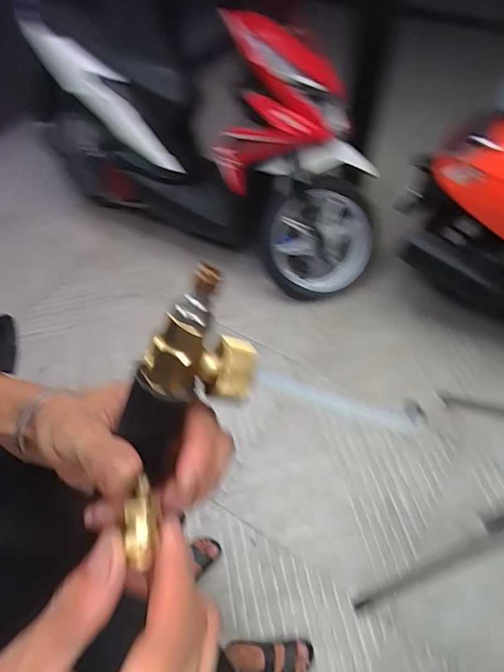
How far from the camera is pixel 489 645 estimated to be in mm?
999

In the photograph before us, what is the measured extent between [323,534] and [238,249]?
1127 mm

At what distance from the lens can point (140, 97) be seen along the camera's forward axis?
1530 millimetres

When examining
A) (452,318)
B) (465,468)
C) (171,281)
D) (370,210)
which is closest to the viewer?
(465,468)

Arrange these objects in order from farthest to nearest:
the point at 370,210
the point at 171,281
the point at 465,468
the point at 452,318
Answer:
the point at 171,281 → the point at 370,210 → the point at 452,318 → the point at 465,468

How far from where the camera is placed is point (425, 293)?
4.734ft

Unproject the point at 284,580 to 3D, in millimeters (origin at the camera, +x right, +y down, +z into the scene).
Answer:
(95, 719, 1109)

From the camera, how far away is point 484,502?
1.158m

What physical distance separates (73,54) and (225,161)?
2.269 ft

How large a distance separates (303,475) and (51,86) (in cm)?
176.9

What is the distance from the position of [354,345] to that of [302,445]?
1.507ft

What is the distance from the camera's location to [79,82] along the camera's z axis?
1547 mm

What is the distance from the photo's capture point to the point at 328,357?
153.3cm

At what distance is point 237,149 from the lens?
1406mm

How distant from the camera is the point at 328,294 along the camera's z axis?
1.628m

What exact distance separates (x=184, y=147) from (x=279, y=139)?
0.461 m

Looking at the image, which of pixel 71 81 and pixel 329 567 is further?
pixel 71 81

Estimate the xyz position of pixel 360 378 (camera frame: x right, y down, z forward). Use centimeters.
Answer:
(41.6, 16.7, 148.1)

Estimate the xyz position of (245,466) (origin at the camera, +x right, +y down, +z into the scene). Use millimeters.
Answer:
(-21, 445, 1314)

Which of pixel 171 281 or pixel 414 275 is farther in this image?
pixel 171 281

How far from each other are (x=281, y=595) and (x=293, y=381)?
0.704 m

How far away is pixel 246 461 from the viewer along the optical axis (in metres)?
1.322

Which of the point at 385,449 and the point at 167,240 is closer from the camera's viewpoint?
the point at 385,449
